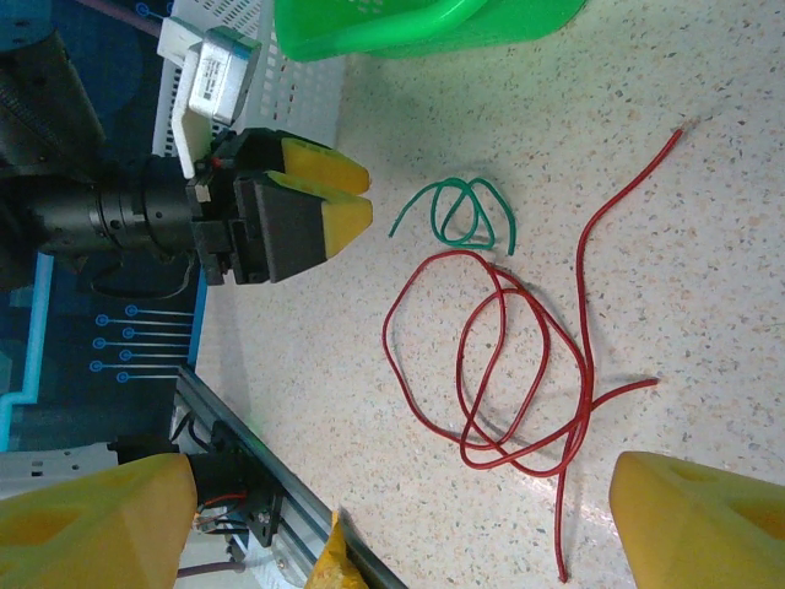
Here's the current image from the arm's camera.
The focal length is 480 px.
The photo shows the white basket at (292, 97), relative to the green basket at (497, 23), on the left.
Judged by distance to the camera, the white basket at (292, 97) versus the green basket at (497, 23) is farther.
Gripper direction (vertical, image) to get closer to the green basket at (497, 23): up.
